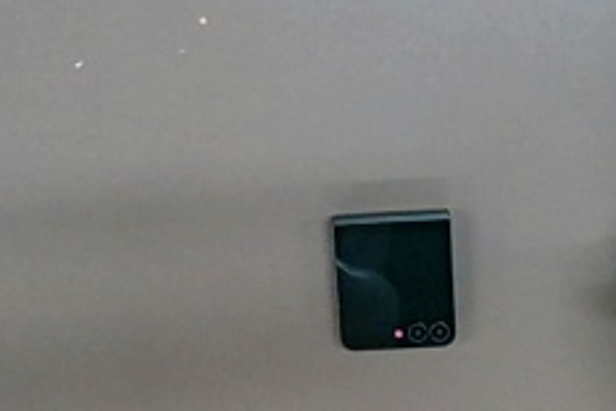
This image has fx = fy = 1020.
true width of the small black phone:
7 cm.
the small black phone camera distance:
62 cm.
